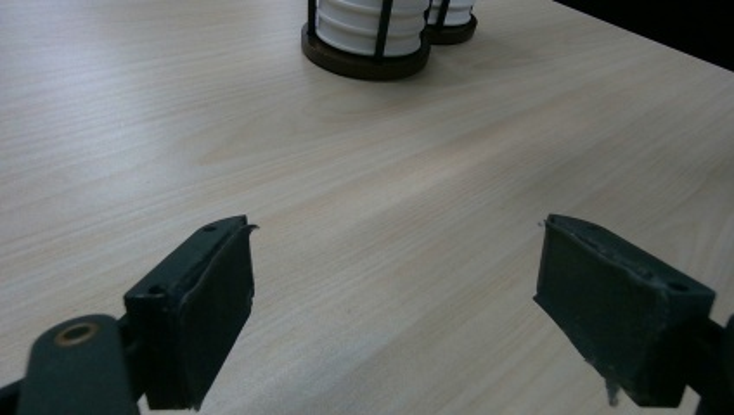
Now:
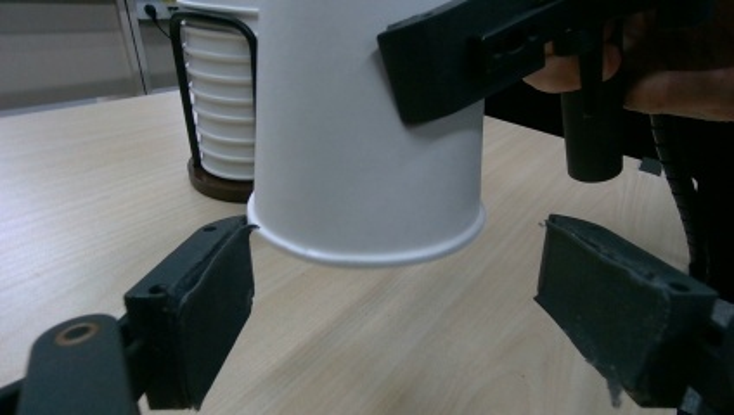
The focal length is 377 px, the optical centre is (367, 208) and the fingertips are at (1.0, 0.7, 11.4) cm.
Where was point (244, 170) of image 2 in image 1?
[366, 43]
